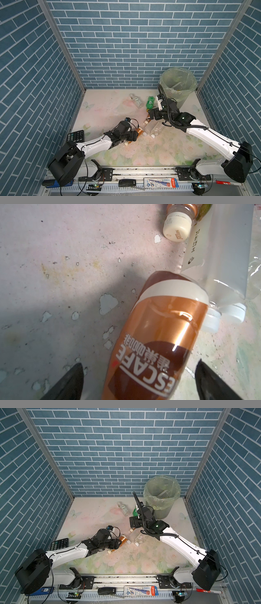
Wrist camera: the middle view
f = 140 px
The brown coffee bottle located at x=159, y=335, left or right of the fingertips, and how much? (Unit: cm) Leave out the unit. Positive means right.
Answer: +1.5
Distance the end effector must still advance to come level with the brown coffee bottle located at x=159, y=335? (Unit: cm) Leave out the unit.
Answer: 0.8
